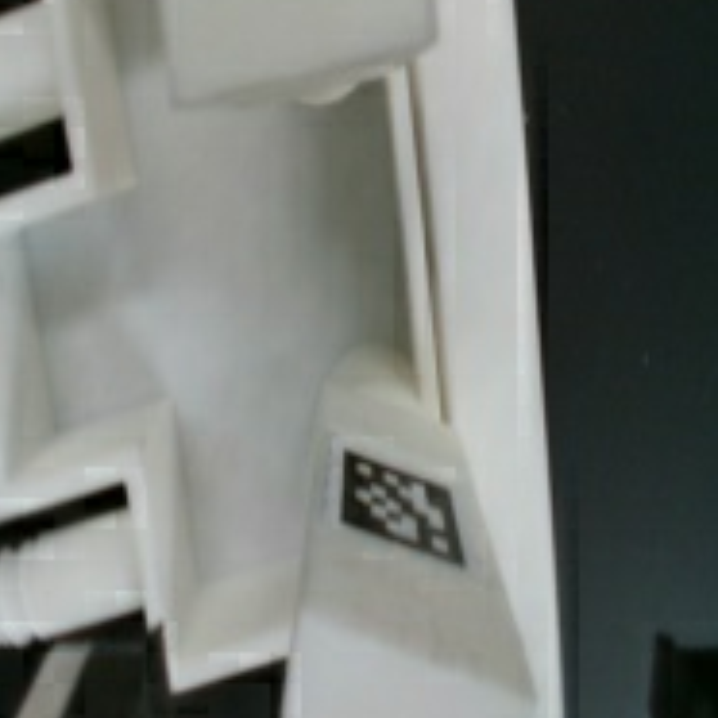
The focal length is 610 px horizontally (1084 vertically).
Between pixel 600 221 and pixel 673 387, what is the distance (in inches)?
1.34

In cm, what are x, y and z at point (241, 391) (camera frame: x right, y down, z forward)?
(-3.1, 0.5, 16.3)

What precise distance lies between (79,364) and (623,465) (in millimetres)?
148

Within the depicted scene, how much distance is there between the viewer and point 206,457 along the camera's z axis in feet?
0.542

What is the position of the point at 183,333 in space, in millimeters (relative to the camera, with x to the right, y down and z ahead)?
(-46, -4, 161)

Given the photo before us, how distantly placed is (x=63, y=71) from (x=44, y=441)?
0.057m

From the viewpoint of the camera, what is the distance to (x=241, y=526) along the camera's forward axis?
0.550ft

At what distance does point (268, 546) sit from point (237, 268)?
44 mm

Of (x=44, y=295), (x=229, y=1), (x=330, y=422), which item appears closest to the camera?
(x=229, y=1)

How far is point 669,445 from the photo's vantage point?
16.8 centimetres

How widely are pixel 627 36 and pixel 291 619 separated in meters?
0.117

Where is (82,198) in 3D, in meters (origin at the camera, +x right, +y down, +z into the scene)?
(-0.059, -0.019, 0.132)

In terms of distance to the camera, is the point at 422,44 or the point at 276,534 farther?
the point at 276,534

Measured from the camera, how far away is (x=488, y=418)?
0.136 m

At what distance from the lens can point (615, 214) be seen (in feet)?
0.527

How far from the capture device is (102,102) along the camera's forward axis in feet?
0.460

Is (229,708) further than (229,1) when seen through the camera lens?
Yes

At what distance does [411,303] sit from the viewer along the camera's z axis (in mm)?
135

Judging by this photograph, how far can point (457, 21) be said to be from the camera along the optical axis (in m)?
0.125

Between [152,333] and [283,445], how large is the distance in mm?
38

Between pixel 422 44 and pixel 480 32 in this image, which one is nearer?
pixel 422 44

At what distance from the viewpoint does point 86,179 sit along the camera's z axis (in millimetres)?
131

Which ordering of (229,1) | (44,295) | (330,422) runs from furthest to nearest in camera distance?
(44,295) → (330,422) → (229,1)
